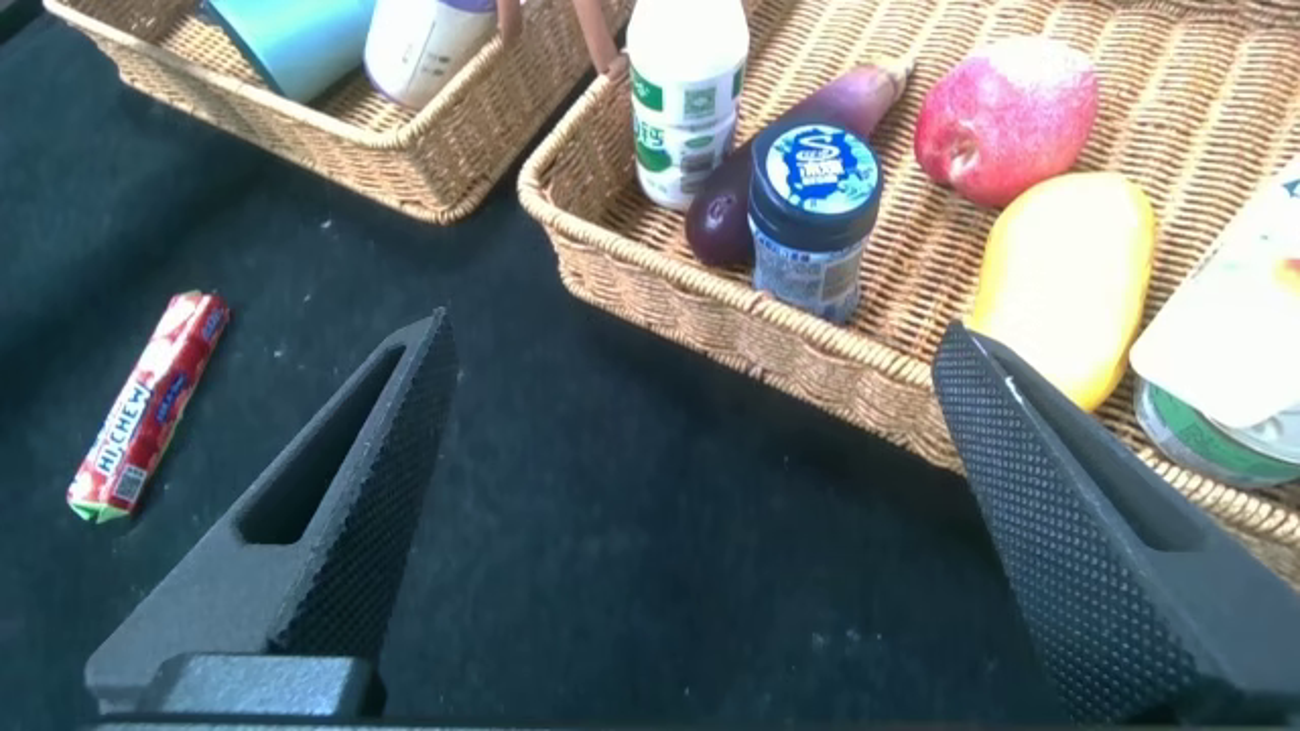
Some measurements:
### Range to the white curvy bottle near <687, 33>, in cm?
Around 25.6 centimeters

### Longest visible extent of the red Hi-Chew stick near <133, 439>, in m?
Around 0.132 meters

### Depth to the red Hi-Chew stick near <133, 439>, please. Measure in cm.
Around 34.3 centimeters

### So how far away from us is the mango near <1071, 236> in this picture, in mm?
Around 250 millimeters

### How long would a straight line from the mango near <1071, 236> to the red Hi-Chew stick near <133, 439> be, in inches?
Around 17.7 inches

